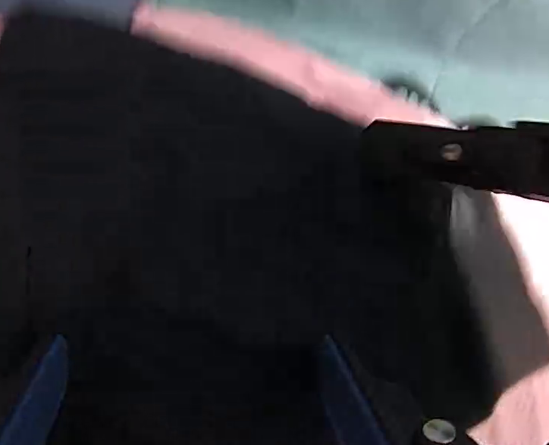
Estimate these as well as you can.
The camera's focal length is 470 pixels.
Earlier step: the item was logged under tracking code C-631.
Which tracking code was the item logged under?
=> C-631
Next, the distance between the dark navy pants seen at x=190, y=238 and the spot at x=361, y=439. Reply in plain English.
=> Straight line: 0.075 m.
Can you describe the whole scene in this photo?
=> A large, very dark piece of material fills most of the view, with round metal fasteners or screws visible near its right side. Behind it are pink and pale teal surfaces that look like fabric. Two blue tips, probably the gripper's, poke in at the bottom, and the picture is somewhat blurry.
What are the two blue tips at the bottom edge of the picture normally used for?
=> They look like gripper fingers, which are used to grasp and hold things.
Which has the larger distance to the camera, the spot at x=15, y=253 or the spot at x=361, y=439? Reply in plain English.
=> Probably the spot at x=15, y=253.
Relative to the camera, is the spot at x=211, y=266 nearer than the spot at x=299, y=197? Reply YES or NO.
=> YES
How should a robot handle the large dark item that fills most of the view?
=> Grip it gently by an edge and lift slowly so it doesn't snag.
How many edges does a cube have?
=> Twelve edges
